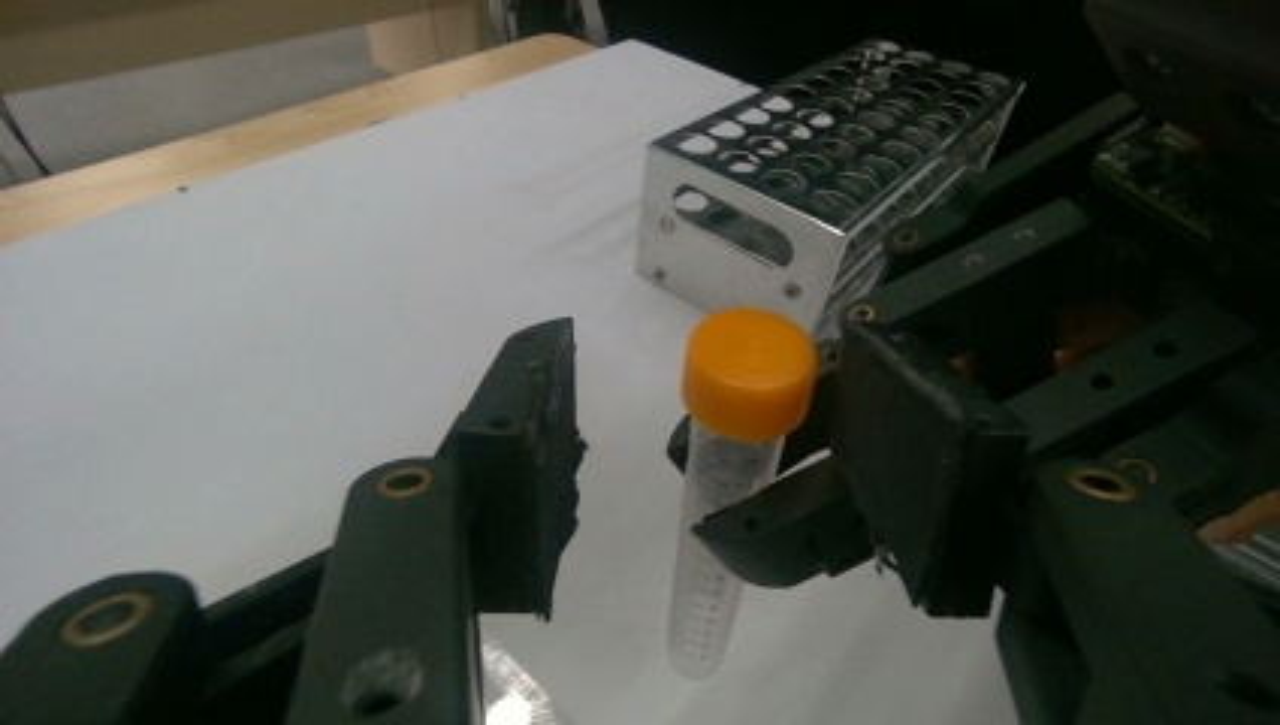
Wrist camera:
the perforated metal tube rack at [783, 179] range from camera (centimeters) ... 29
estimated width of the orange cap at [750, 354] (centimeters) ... 2
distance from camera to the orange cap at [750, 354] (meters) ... 0.10
